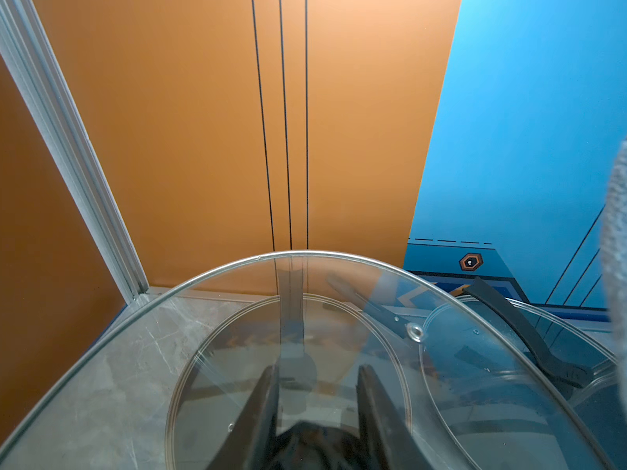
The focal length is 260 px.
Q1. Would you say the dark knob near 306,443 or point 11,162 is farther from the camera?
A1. Point 11,162

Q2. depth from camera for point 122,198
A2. About 54.1 cm

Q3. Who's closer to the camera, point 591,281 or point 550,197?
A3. Point 550,197

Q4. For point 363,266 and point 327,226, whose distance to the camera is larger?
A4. Point 327,226

